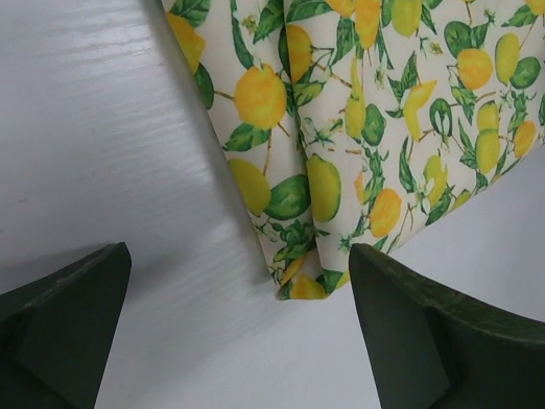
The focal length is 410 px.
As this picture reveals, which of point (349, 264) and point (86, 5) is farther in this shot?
point (349, 264)

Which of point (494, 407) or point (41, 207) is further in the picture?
point (41, 207)

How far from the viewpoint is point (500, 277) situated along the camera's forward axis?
33.6 cm

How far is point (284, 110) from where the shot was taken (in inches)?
6.06

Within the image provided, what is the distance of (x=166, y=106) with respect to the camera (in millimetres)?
145

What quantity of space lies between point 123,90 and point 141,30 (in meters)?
0.021

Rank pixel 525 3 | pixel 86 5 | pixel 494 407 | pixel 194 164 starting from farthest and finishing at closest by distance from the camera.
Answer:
pixel 525 3 → pixel 194 164 → pixel 86 5 → pixel 494 407

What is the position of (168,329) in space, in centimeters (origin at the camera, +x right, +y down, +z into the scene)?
(-4.3, 5.1, 16.4)

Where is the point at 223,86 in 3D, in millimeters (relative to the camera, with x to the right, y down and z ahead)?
(-17, -42, 143)

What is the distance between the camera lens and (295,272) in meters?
0.179

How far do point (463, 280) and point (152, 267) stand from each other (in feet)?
0.775

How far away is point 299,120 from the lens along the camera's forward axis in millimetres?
154

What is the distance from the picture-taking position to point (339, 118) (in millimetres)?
152

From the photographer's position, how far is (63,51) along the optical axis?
0.121 meters

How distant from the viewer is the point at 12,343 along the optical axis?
7.7 centimetres

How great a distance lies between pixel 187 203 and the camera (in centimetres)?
15.8

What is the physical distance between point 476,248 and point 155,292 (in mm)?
242

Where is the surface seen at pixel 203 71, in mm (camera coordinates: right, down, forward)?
(-24, -46, 141)

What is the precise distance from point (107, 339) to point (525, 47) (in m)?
0.250

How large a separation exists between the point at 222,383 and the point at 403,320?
118mm

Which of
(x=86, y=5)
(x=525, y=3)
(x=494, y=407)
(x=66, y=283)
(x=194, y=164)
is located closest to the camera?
(x=494, y=407)

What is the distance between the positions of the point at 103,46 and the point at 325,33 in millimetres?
74
